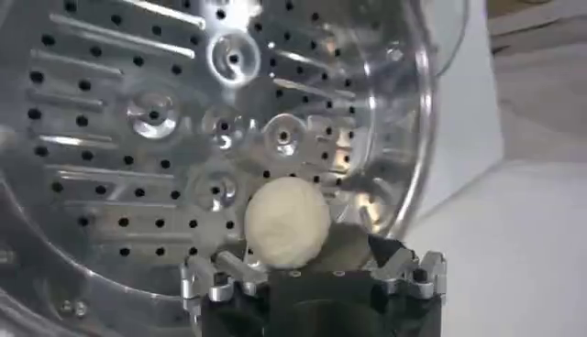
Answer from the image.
From this vantage point, how far off is the bun at (286, 222) (m)? Format: JSON
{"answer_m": 0.229}
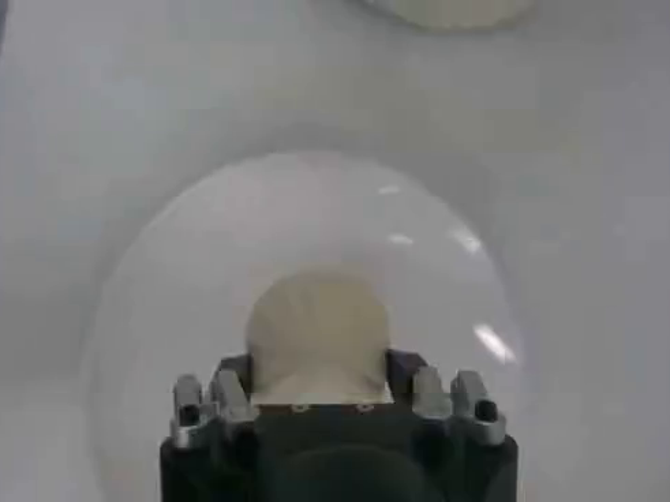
From this vantage point, how far off is pixel (156, 270) (m)? Format: JSON
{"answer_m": 0.281}
